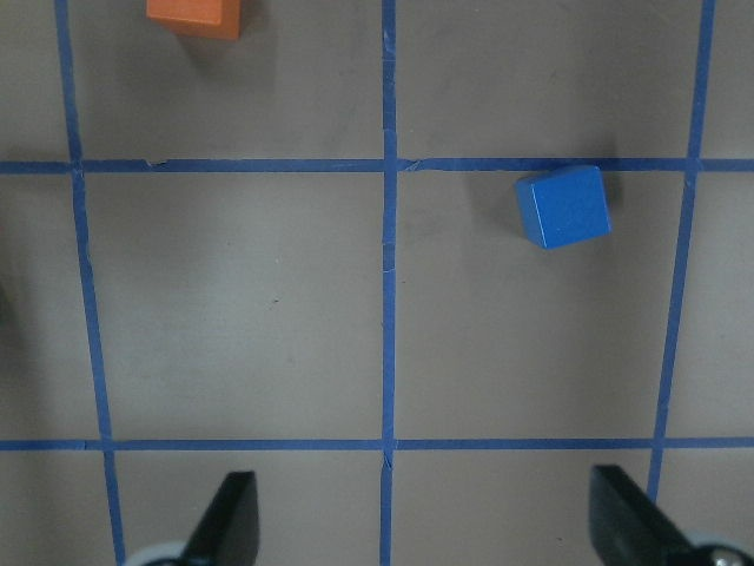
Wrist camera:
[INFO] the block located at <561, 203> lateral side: Right.
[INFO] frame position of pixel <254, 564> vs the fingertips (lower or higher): Lower.
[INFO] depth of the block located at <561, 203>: 38.5 cm.
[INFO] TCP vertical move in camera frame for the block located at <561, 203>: Up.
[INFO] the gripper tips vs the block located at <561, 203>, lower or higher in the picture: Lower.
